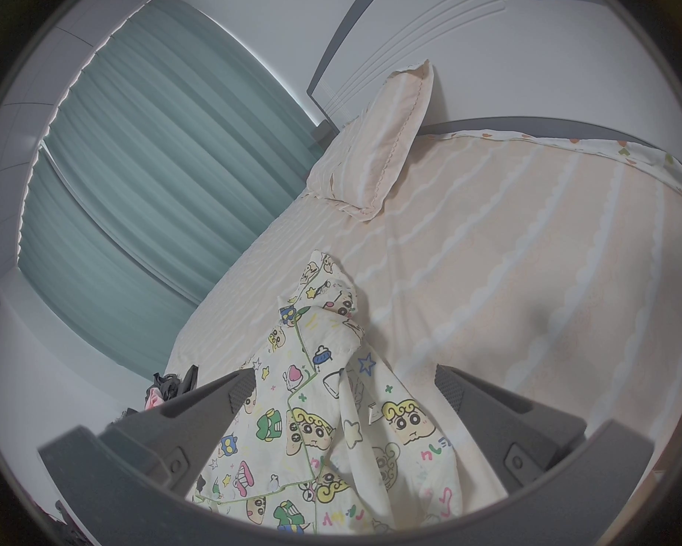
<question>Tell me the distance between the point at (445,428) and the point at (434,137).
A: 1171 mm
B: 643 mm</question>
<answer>B</answer>
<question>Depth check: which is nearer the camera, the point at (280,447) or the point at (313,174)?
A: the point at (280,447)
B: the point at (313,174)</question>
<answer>A</answer>
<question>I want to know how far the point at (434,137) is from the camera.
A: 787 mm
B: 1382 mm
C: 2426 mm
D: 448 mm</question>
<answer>D</answer>
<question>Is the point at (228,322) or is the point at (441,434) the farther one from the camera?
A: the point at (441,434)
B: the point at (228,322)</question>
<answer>B</answer>
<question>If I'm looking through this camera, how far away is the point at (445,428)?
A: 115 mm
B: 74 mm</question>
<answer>A</answer>
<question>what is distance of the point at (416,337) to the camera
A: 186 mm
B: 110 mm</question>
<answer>A</answer>
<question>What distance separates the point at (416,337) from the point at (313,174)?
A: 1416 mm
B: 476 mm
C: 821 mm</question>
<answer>C</answer>
